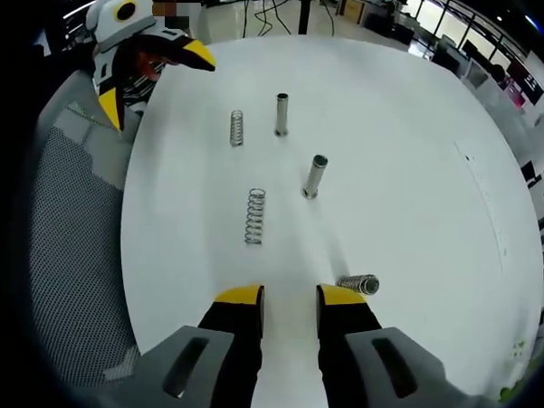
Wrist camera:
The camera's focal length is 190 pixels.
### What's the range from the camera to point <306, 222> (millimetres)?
~184 mm

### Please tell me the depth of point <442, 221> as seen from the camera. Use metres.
~0.179 m

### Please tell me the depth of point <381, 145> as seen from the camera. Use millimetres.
~223 mm

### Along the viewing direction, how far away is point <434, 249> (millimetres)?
~166 mm

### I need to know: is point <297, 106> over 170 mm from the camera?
Yes

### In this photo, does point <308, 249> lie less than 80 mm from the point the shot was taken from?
No

